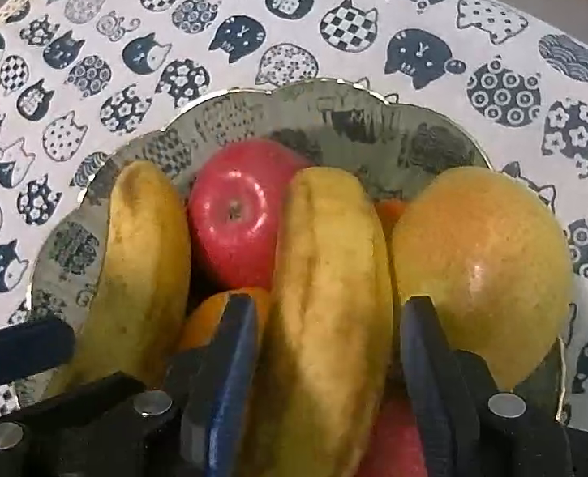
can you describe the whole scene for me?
a clear, greenish-grey bowl with a scalloped edge holds bananas, red apples, something orange and a big yellow-orange fruit. it sits on a white cloth printed with dark blue patterned cats. dark gripper fingers reach in from the bottom, on either side of the middle banana.

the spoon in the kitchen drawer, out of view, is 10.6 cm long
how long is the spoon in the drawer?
the spoon is 10.6 cm long.

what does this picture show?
it shows a gripper reaching into a bowl of mixed fruit on a cat-patterned cloth.

which one is more distant the point at column 139, row 50 or the point at column 186, row 134
the point at column 139, row 50

Camera-to-large yellow-orange mango @ column 481, row 262 range?
roughly 13.0cm

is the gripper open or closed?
it's open, with its fingers apart on either side of a banana.

